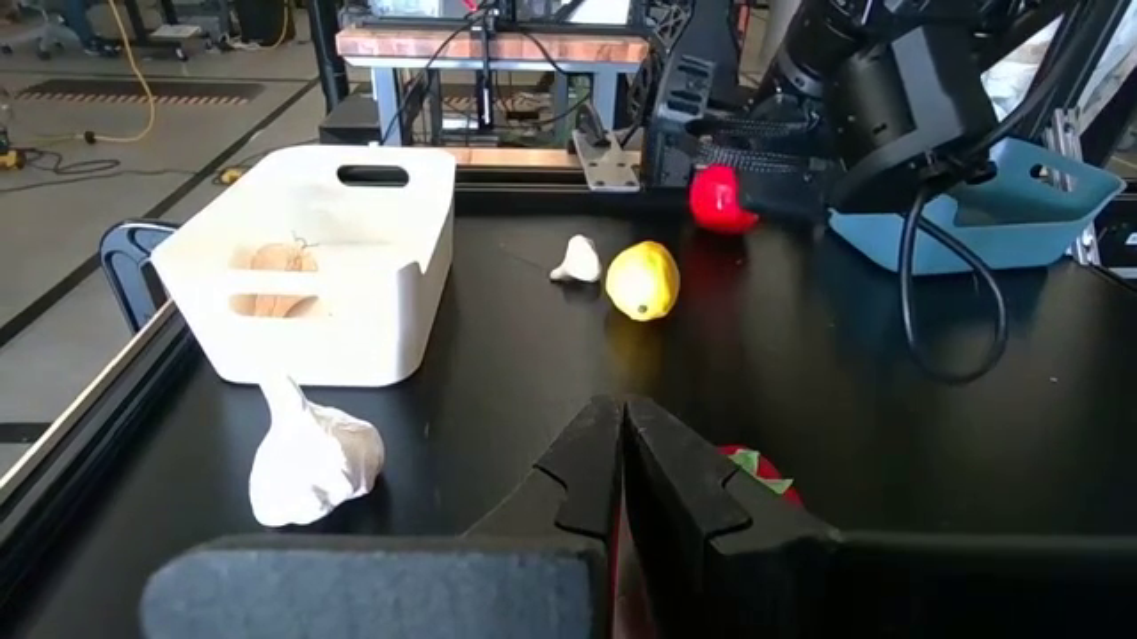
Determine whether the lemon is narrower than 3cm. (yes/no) No
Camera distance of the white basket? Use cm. 47
